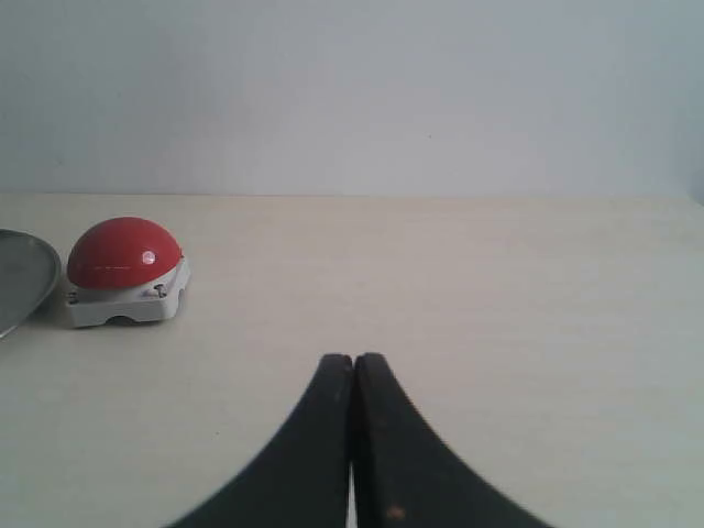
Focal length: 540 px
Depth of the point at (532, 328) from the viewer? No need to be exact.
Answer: 478 millimetres
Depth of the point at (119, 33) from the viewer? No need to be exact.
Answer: 622 millimetres
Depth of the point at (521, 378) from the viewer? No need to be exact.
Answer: 422 millimetres
